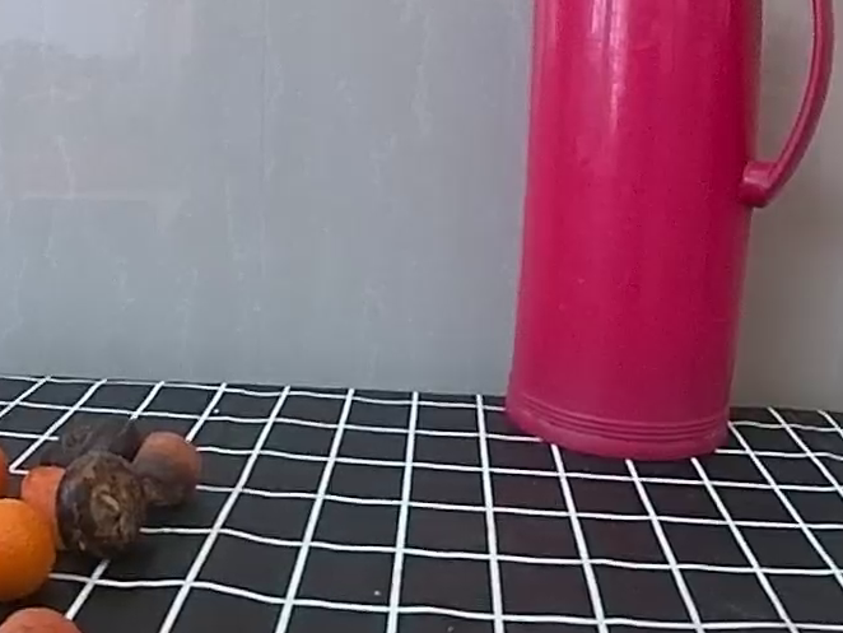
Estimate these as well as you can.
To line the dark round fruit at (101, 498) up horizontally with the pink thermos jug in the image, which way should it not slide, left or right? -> Left
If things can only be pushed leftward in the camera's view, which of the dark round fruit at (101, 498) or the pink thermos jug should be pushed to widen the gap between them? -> The dark round fruit
